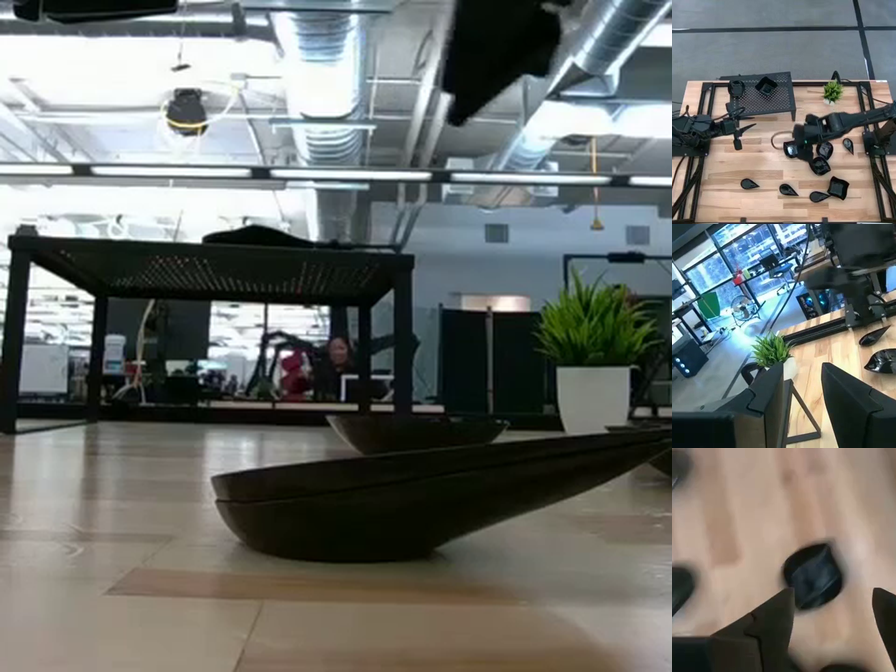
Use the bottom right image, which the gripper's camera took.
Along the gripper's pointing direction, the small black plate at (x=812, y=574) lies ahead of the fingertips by 0.165 meters.
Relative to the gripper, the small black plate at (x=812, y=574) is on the left.
